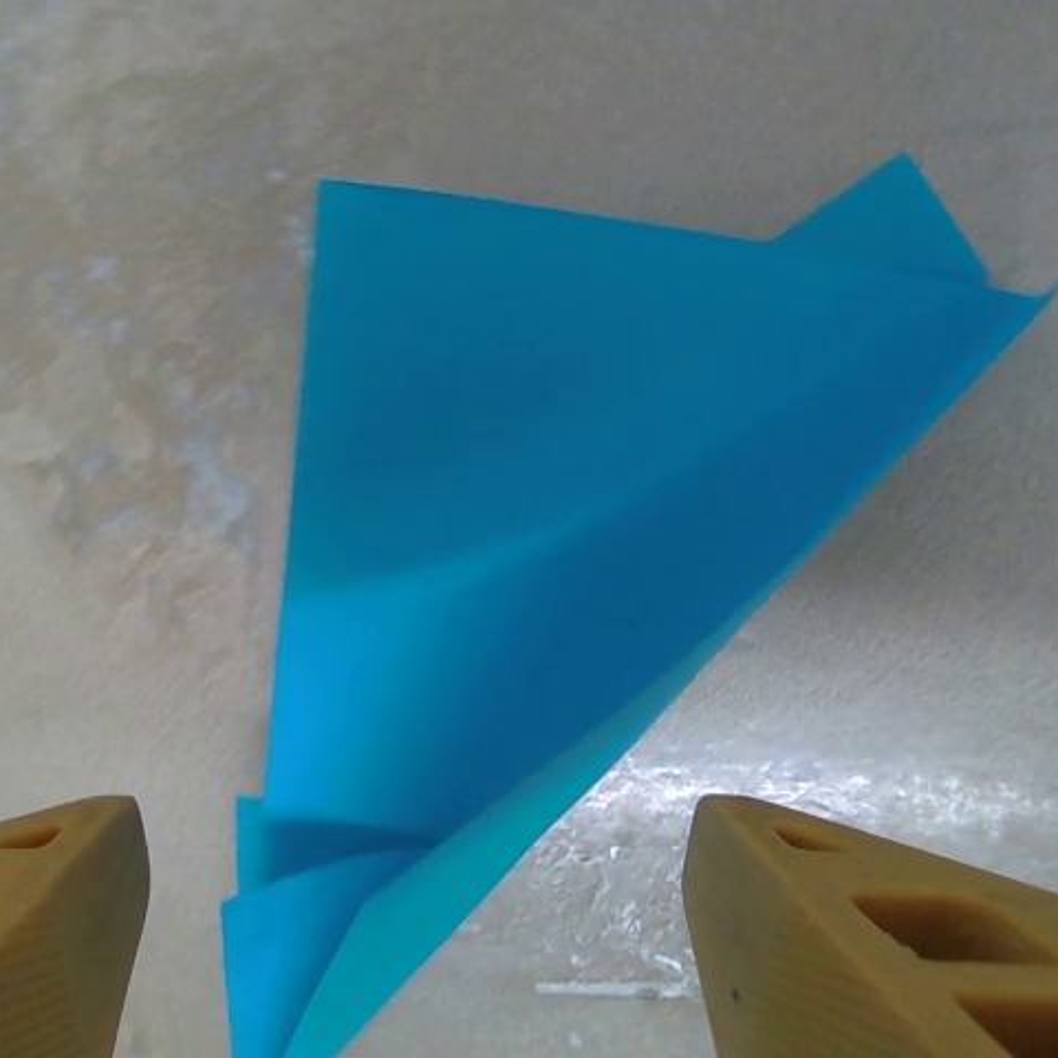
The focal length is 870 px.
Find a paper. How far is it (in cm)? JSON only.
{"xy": [585, 430], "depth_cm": 12.0}
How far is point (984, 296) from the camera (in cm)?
10.3
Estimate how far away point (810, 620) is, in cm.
12.0
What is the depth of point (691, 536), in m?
0.119
